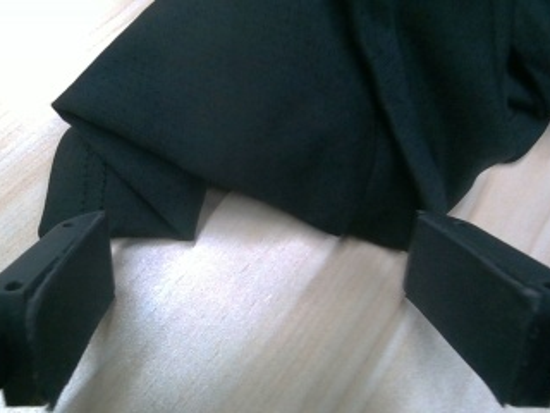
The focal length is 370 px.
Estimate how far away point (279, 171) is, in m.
0.11
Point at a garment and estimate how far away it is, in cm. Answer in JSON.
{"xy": [339, 107], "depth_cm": 10.1}
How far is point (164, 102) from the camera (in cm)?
10.5
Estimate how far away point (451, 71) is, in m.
0.09
